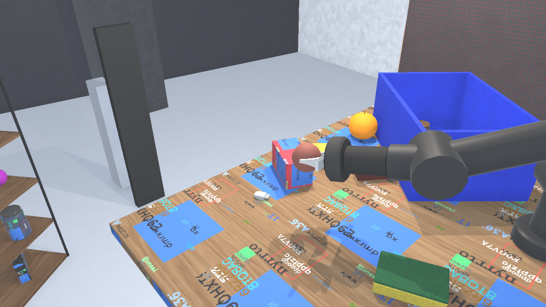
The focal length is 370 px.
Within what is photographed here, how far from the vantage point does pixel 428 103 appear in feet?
3.62

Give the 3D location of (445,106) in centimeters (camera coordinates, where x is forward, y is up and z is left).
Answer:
(110.9, 13.8, -50.9)

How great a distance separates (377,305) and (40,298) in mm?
1453

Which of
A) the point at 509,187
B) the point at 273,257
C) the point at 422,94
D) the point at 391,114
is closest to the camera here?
the point at 273,257

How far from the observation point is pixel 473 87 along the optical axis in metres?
1.03

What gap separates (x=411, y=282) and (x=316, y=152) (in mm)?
270

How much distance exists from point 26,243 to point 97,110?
76.0 cm

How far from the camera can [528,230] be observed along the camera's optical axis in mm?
689

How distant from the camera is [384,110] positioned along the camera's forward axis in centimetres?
100.8

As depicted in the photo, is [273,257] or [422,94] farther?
[422,94]

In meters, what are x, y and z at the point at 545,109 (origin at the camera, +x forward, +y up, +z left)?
(1.043, 0.123, -0.759)

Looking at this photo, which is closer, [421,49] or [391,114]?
[391,114]

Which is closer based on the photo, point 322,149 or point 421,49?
point 322,149

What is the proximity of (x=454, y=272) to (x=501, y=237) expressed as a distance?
155 mm

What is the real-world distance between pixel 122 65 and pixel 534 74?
5.008ft

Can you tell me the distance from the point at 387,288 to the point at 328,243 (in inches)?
5.74

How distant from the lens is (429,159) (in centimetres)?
55.8

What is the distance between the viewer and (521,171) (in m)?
0.78

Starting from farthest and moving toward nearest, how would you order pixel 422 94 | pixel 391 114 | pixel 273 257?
pixel 422 94 → pixel 391 114 → pixel 273 257

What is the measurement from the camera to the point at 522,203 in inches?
32.13

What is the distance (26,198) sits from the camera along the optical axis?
2070 millimetres

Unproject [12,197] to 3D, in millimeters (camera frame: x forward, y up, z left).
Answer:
(1375, -160, 956)

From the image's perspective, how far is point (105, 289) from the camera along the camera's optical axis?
1.53 m
